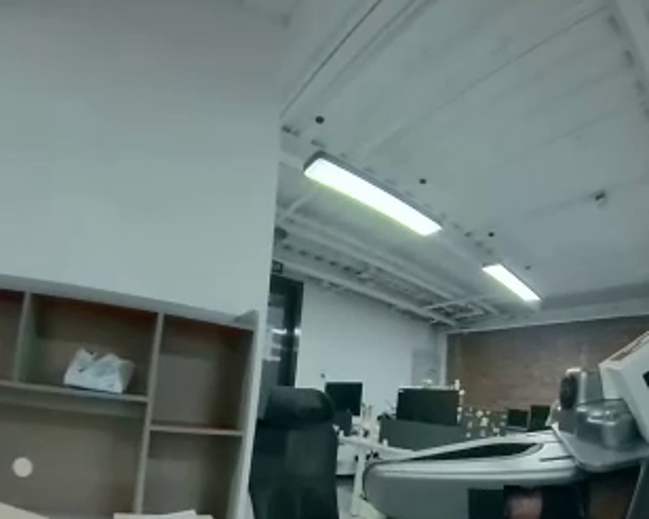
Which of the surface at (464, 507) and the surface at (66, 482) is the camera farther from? It would be the surface at (66, 482).
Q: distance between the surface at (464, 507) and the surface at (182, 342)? Roughly 32.4 inches in a straight line.
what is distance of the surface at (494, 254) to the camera About 152.0 inches from the camera.
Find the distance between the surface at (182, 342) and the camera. Estimated at 31.1 inches.
